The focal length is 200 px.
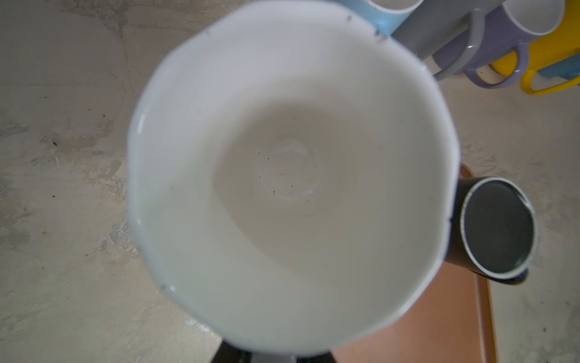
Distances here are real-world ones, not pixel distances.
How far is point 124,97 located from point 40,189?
0.404 feet

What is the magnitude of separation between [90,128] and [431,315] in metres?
0.46

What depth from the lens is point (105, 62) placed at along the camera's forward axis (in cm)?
23.1

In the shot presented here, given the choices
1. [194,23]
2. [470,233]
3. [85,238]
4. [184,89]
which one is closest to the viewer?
[184,89]

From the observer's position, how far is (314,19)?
0.155 ft

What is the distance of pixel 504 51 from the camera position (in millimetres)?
237

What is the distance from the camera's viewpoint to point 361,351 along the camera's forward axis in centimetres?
24.5

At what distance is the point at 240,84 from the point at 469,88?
1.294 ft

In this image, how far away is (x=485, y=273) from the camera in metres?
0.17

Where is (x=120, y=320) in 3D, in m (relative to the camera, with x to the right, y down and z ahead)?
(-0.165, 0.143, 0.213)

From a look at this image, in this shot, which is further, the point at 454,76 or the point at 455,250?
the point at 454,76

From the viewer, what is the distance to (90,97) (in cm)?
22.6

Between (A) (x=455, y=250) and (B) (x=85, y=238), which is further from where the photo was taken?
(B) (x=85, y=238)

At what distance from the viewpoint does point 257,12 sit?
46 millimetres

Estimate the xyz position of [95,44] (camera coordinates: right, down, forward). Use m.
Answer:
(-0.207, -0.139, 0.231)

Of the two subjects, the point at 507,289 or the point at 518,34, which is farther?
the point at 507,289

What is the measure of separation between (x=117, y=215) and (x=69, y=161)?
0.07 m

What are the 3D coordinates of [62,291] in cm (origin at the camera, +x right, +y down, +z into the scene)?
(-22.1, 11.2, 20.8)

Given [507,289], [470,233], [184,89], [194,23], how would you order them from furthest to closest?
[507,289] > [194,23] > [470,233] > [184,89]

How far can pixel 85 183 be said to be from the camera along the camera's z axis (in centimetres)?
21.9

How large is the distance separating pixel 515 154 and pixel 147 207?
1.533 ft

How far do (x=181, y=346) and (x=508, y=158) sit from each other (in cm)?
49.7

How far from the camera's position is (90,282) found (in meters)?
0.21
